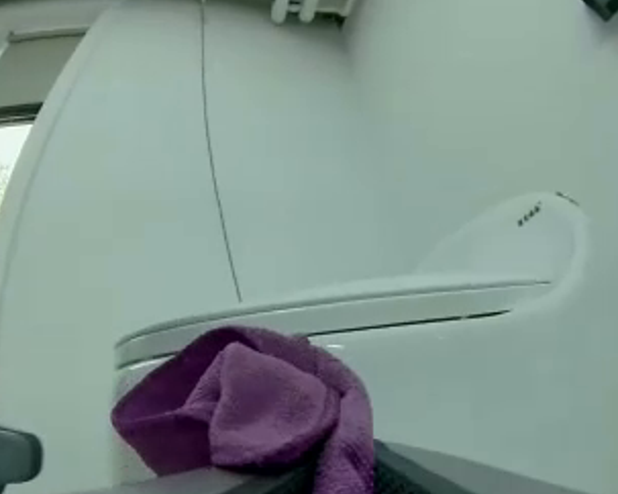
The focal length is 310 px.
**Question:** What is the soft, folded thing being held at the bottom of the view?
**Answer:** A purple cloth

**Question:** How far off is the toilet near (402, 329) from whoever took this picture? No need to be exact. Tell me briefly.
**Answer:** About 15 cm.

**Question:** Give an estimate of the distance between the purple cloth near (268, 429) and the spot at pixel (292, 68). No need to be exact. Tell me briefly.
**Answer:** approx 190 cm

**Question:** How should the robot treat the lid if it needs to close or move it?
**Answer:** Move it slowly and gently so it doesn't slam.

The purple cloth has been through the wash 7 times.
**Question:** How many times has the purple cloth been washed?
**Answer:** 7 times

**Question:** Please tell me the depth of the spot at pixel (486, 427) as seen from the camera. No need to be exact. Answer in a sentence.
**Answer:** The depth is 13 cm.

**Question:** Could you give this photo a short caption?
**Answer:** A robot gripper gets ready to wipe down a white bathroom fixture.

